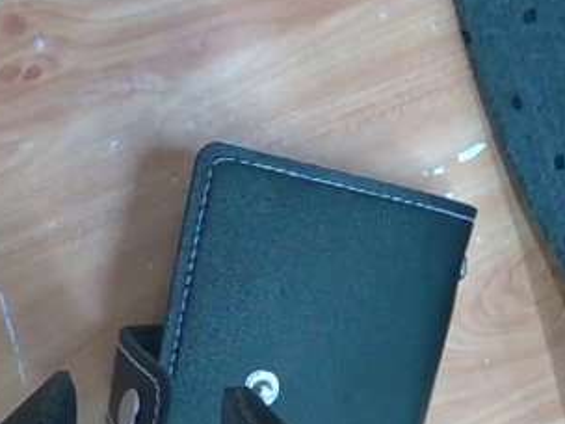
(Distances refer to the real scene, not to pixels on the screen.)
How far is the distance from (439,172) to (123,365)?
0.104 m

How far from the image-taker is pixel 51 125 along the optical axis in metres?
0.186

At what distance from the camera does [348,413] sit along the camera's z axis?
195mm

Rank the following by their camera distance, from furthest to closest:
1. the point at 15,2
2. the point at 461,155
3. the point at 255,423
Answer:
the point at 461,155 → the point at 15,2 → the point at 255,423

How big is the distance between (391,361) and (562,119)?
0.289ft

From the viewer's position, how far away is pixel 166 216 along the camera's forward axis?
0.199 meters

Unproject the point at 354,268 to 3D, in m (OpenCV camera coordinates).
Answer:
(0.016, 0.014, 0.193)

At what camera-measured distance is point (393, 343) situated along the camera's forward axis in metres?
0.199

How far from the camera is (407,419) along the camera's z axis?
20.4cm

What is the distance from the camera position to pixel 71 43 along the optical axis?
0.613 ft

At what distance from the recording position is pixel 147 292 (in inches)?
7.82

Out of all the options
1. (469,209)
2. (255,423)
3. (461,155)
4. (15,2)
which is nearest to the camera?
(255,423)

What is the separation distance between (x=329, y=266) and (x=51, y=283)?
0.067 m

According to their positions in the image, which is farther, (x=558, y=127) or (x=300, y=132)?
(x=558, y=127)

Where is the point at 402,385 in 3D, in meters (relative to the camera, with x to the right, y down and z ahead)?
(0.029, 0.043, 0.202)

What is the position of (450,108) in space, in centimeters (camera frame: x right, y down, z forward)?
(4.4, -2.7, 22.8)

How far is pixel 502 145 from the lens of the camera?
0.234 m

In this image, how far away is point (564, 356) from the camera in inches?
9.87

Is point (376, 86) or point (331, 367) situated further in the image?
point (376, 86)

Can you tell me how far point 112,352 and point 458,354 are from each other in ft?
0.329

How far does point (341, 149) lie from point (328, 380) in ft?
0.200

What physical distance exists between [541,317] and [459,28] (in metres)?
0.086

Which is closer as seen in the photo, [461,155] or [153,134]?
[153,134]
